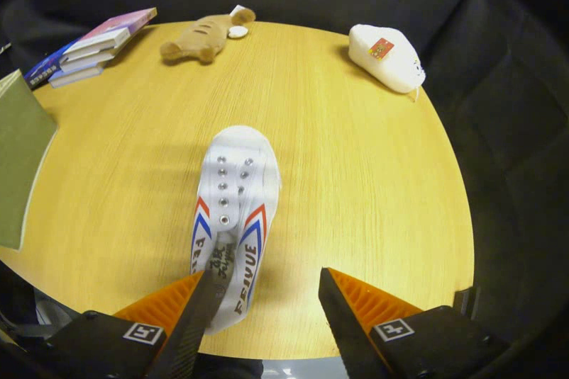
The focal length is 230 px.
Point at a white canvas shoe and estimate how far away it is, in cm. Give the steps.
Pixel: (238, 175)
Edge pixels: (193, 224), (266, 236)
Size in pixels = √((266 − 193)² + (236 − 224)²) = 74 px
Actual size ≈ 6.8 cm
Depth = focal length × actual size / size in pixels = 230 × 6.8 / 74 = 21.1 cm
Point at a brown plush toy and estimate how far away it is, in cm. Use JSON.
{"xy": [201, 42], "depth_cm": 34.6}
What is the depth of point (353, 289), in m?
0.111
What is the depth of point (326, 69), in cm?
39.6
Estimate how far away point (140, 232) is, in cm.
23.8
